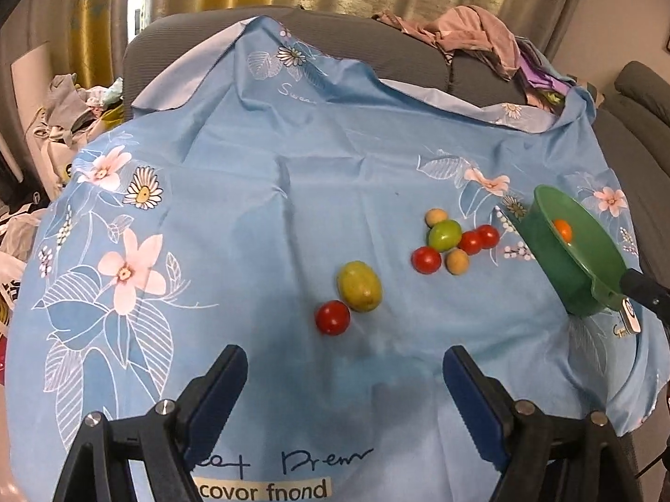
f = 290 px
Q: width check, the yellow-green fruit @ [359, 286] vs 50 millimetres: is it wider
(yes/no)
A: no
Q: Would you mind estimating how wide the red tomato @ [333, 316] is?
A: about 27 millimetres
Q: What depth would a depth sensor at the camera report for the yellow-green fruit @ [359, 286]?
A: about 228 millimetres
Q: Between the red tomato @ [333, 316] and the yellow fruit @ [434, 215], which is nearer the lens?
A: the red tomato
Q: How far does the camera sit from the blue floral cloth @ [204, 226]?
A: about 255 millimetres
